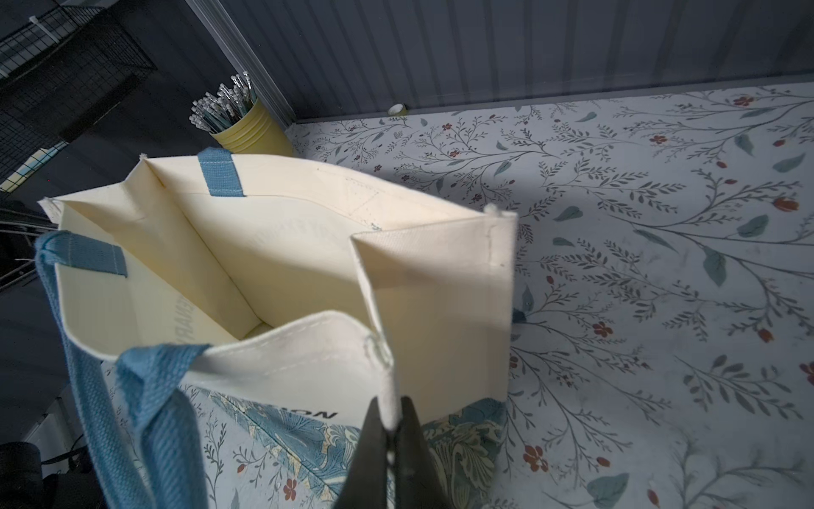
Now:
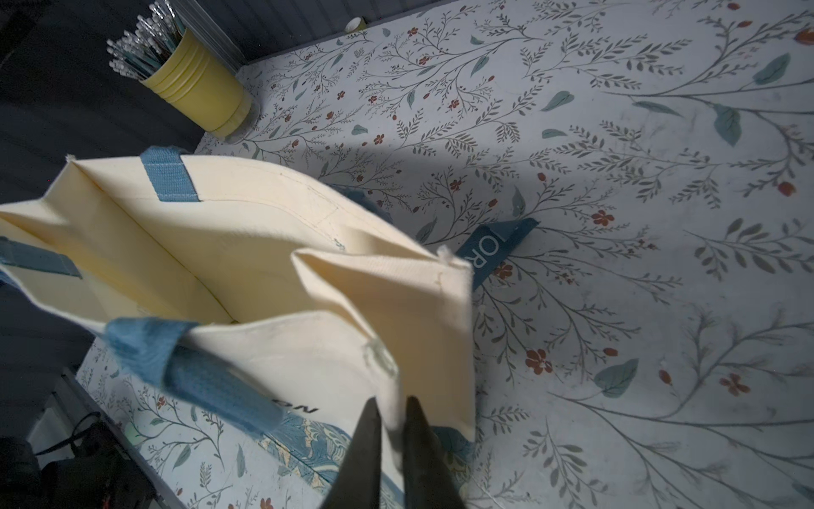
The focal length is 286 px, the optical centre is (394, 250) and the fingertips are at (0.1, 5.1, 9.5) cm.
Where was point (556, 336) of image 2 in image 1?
[553, 435]
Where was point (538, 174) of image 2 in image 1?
[547, 276]
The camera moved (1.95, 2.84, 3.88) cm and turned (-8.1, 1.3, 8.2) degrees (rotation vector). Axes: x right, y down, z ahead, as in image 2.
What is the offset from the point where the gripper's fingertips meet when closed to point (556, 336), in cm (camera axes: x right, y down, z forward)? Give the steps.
In image 1: (553, 435)
Lens distortion: small, but non-square pixels can throw off triangulation
Estimated depth ≈ 22.9 cm
Right of the camera ≈ 13.0 cm
Down from the camera ≈ 6.5 cm
Offset = (right, down, depth) - fingertips = (13.0, 6.5, 22.9) - (0.1, 5.1, 9.5) = (12.9, 1.4, 13.4) cm
If I closed now, would that point be between the fingertips? no
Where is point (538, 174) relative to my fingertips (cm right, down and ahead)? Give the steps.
In image 1: (547, 276)
Lens distortion: small, but non-square pixels can throw off triangulation
Estimated depth ≈ 28.2 cm
Right of the camera ≈ 14.3 cm
Down from the camera ≈ -7.0 cm
Offset = (right, down, depth) - fingertips = (14.3, -7.0, 28.2) - (0.1, 5.1, 9.5) = (14.2, -12.1, 18.7) cm
If I closed now, would that point be between the fingertips? no
